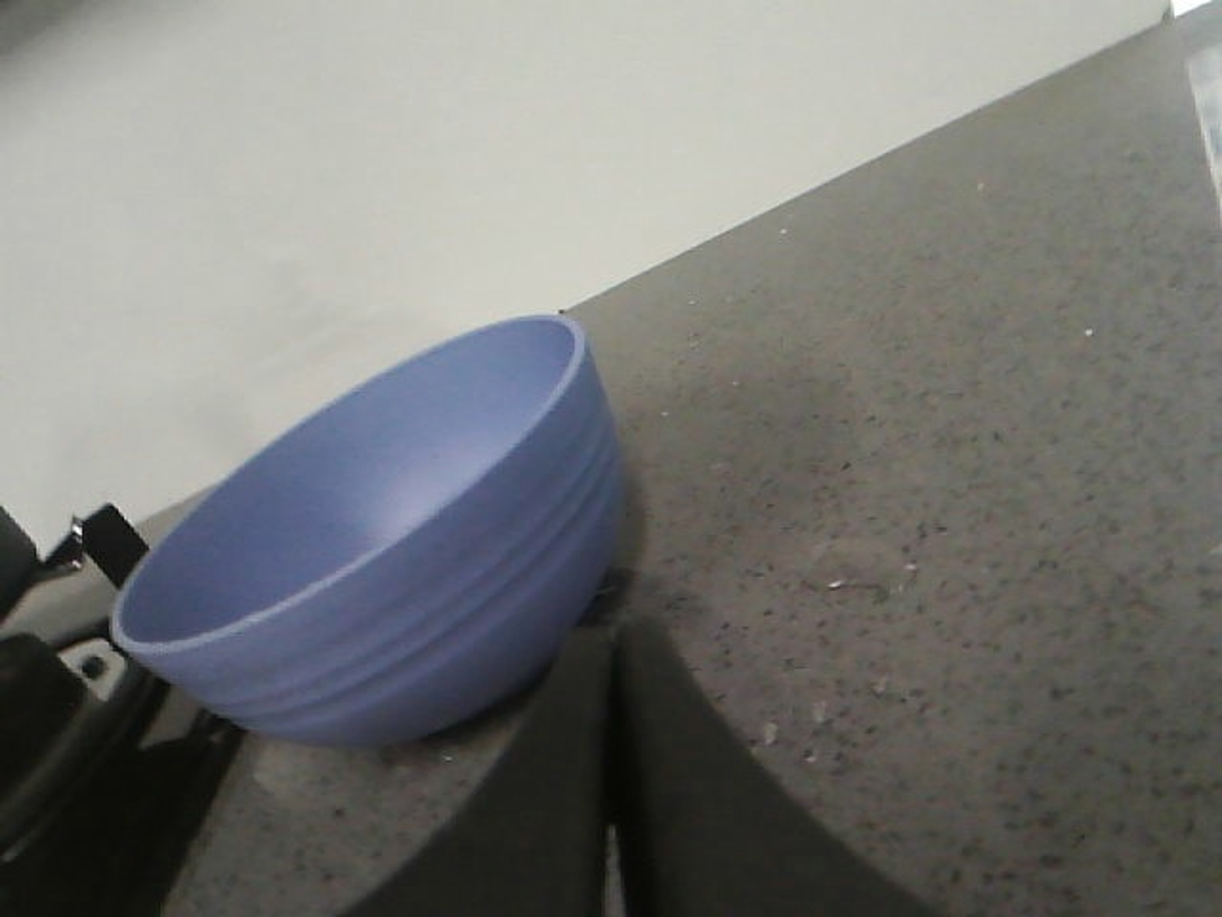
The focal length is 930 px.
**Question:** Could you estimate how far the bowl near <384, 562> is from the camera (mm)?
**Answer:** 199 mm

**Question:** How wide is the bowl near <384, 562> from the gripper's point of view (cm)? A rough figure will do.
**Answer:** 12 cm

